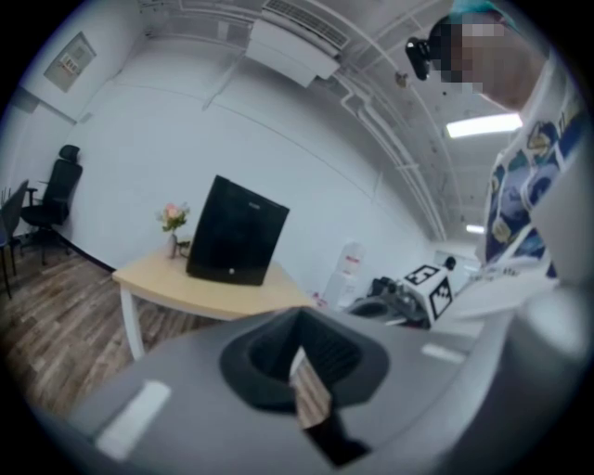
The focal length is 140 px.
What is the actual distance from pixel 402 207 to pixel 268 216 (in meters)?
3.119

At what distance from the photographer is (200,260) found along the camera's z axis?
22.10 inches

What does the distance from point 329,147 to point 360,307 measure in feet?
6.619

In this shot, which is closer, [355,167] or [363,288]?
[355,167]

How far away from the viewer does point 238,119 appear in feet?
3.859

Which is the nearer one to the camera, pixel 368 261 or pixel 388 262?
pixel 368 261

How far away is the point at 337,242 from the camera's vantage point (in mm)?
1937

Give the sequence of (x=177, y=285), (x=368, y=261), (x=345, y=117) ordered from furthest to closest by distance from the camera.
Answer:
(x=368, y=261)
(x=345, y=117)
(x=177, y=285)

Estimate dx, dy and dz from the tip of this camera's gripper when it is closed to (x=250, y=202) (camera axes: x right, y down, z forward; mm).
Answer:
(-240, -221, 527)

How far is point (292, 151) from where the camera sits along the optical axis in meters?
1.485

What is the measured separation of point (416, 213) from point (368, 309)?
4081 mm

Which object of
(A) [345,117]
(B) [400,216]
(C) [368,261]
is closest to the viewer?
(A) [345,117]

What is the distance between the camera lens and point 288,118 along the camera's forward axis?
1388mm

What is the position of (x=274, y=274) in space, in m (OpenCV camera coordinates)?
(-0.203, 0.302, 1.129)

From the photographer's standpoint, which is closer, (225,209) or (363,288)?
(225,209)

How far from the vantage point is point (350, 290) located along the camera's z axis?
1810 millimetres

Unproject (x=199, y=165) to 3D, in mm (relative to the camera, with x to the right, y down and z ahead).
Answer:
(-978, -711, 1115)

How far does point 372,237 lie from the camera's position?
2262mm

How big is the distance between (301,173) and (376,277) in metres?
2.348

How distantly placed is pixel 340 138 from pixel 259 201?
1.829 meters

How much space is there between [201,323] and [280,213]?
1325mm

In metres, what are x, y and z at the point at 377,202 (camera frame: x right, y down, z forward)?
(1.361, -0.611, 2.207)

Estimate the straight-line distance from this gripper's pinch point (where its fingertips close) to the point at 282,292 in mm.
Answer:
783

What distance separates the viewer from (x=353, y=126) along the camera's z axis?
179.9 centimetres

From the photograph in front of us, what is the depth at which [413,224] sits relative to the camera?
2.953 meters

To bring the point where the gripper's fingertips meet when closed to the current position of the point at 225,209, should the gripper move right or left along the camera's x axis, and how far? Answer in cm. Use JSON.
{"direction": "left", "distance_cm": 33.5}

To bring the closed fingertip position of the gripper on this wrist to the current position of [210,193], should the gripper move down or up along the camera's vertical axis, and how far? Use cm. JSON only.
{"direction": "up", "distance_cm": 24.7}
